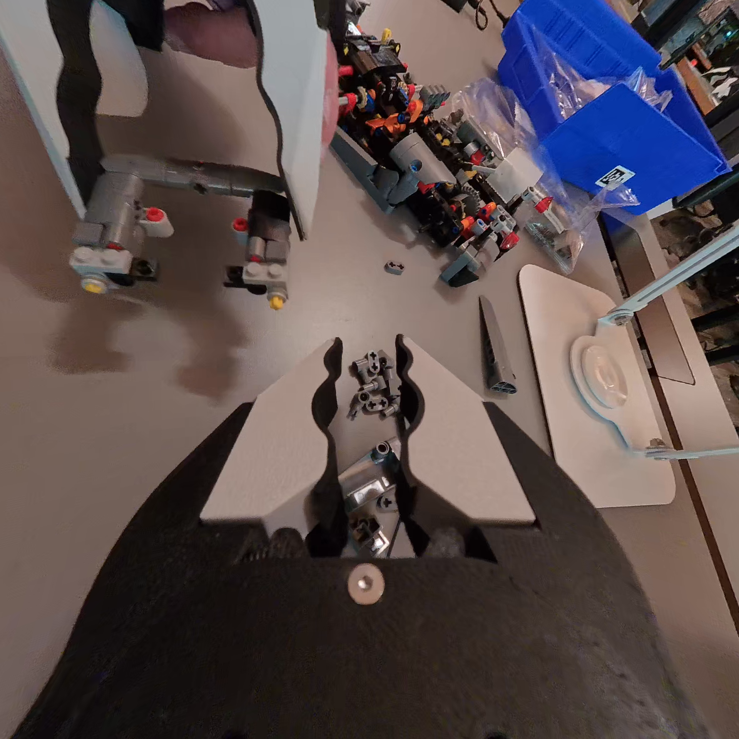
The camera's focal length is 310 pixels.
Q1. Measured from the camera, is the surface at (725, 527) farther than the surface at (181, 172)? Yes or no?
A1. yes

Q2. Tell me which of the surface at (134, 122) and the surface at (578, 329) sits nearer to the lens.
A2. surface at (134, 122)

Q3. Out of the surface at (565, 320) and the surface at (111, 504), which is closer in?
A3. surface at (111, 504)

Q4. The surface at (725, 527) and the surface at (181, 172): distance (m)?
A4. 0.540

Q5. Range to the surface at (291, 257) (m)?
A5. 0.200

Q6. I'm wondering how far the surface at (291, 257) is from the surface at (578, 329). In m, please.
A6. 0.288

